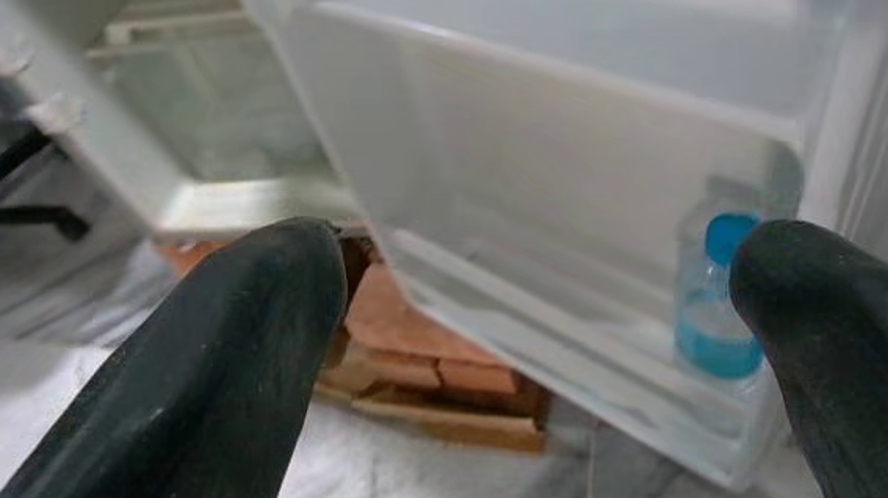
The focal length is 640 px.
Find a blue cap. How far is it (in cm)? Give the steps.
Position in the image: (729, 227)
Edge pixels: (709, 257), (740, 213)
Span in pixels = √((740 - 709)² + (257 - 213)²) = 54 px
True span ≈ 3.0 cm
Distance = focal length × true span / span in pixels = 640 × 3.0 / 54 = 35.6 cm
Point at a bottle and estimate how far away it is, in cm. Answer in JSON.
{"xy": [714, 340], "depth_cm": 38.5}
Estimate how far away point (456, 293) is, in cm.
54.3
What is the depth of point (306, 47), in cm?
41.9
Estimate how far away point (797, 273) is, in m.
0.087
